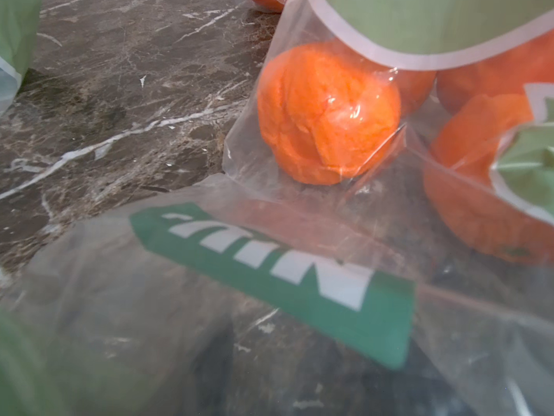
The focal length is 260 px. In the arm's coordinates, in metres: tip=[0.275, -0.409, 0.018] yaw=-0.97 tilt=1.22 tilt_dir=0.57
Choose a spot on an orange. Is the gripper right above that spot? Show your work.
Orange: pixel (328, 107)
Spot straight below the gripper: (302, 338)
Offset right in the image ≈ 0.007 m
Offset up in the image ≈ 0.069 m
Image right, in the arm's axes = (cos(yaw), sin(yaw)) = (cos(-0.97), sin(-0.97)) = (0.565, -0.825)
Image up, in the arm's axes = (-sin(yaw), cos(yaw)) = (0.825, 0.565)
Move = offset right × image right + offset up × image up = 0.007 × (0.565, -0.825) + 0.069 × (0.825, 0.565) = (0.061, 0.033) m
New position = tip + move = (0.275, -0.409) + (0.061, 0.033) = (0.336, -0.376) m
Length of the move = √(0.061² + 0.033²) = 0.069 m
Lined up (within 0.02 m)? 0.069 ≥ 0.02, so no
